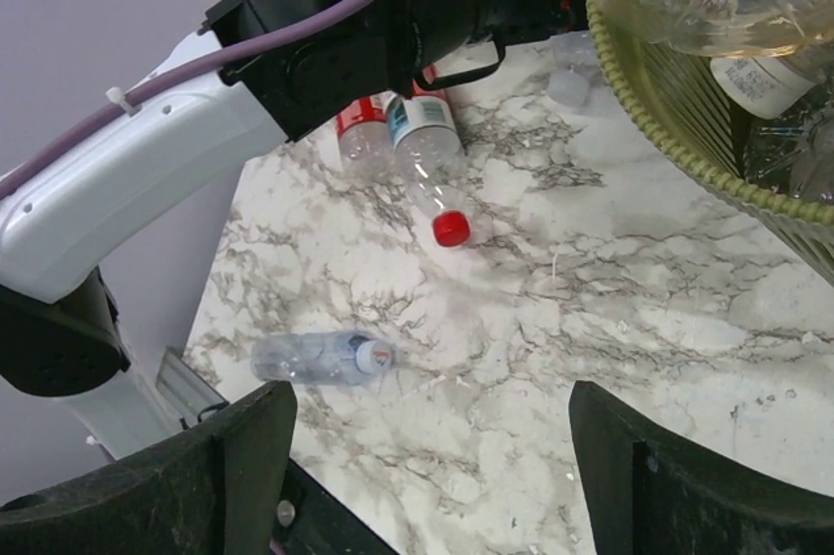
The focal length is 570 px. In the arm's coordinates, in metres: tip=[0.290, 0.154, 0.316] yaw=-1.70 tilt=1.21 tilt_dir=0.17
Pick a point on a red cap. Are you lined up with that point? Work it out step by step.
Red cap: pixel (449, 224)
Where the gripper would land if lowered straight down: (720, 423)
Offset right in the picture ≈ -0.192 m
Offset up in the picture ≈ 0.179 m
Picture right, in the arm's axes = (cos(yaw), sin(yaw)) = (cos(-1.70), sin(-1.70)) = (-0.129, -0.992)
Picture up, in the arm's axes = (-sin(yaw), cos(yaw)) = (0.992, -0.129)
Move = offset right × picture right + offset up × picture up = -0.192 × (-0.129, -0.992) + 0.179 × (0.992, -0.129) = (0.202, 0.167) m
New position = tip + move = (0.290, 0.154) + (0.202, 0.167) = (0.492, 0.321) m
Length of the move = √(0.202² + 0.167²) = 0.262 m
Lined up (within 0.02 m)? 0.262 ≥ 0.02, so no
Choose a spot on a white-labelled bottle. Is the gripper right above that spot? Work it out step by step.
White-labelled bottle: pixel (341, 358)
Where the gripper would land if lowered straight down: (720, 423)
Offset right in the picture ≈ -0.334 m
Offset up in the picture ≈ 0.076 m
Picture right, in the arm's axes = (cos(yaw), sin(yaw)) = (cos(-1.70), sin(-1.70)) = (-0.129, -0.992)
Picture up, in the arm's axes = (-sin(yaw), cos(yaw)) = (0.992, -0.129)
Move = offset right × picture right + offset up × picture up = -0.334 × (-0.129, -0.992) + 0.076 × (0.992, -0.129) = (0.118, 0.322) m
New position = tip + move = (0.290, 0.154) + (0.118, 0.322) = (0.408, 0.476) m
Length of the move = √(0.118² + 0.322²) = 0.343 m
Lined up (within 0.02 m)? 0.343 ≥ 0.02, so no
